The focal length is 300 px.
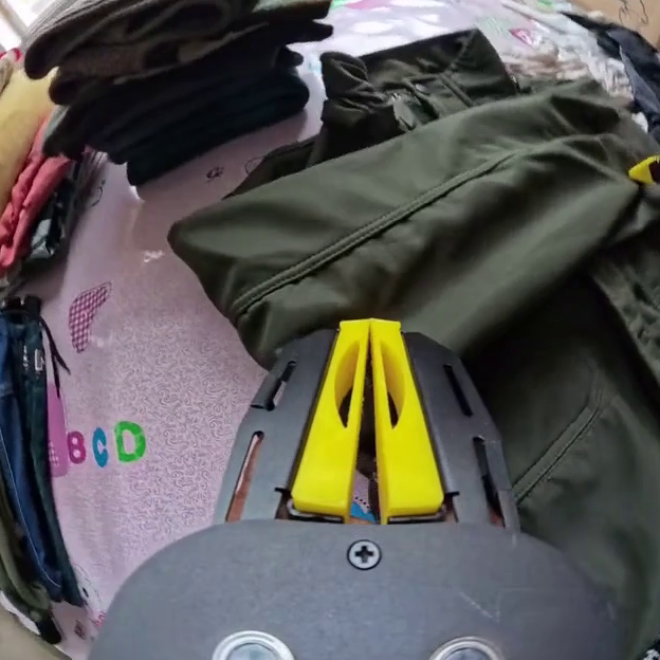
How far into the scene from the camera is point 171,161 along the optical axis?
365 millimetres

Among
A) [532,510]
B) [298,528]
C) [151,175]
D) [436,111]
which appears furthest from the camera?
[151,175]

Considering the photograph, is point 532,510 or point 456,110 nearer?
point 532,510

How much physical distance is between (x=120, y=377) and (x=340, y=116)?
36.3 centimetres

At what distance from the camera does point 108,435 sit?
27.2 cm

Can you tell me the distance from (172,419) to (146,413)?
3.6 cm

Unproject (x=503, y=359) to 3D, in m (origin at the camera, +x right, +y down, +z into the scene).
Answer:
(0.140, 0.024, 0.213)

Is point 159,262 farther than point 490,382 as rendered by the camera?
Yes

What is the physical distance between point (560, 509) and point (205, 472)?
0.31 metres

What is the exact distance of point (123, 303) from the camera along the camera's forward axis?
0.32m

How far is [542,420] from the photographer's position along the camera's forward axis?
191 millimetres

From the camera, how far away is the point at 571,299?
204 millimetres

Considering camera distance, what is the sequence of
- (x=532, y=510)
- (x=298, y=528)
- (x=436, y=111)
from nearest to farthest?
1. (x=298, y=528)
2. (x=532, y=510)
3. (x=436, y=111)

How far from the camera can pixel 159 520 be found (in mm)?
237

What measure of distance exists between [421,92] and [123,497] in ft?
1.89

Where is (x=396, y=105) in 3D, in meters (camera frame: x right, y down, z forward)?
(0.072, -0.266, 0.286)

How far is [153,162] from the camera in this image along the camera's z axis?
35.5cm

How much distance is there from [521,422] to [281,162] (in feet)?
1.10

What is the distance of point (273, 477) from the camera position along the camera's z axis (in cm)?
6.7

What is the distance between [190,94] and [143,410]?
1.226ft

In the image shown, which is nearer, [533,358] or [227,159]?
[533,358]

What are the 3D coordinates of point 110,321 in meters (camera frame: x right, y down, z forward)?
(-0.276, -0.011, 0.318)

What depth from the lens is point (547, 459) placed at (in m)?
0.18
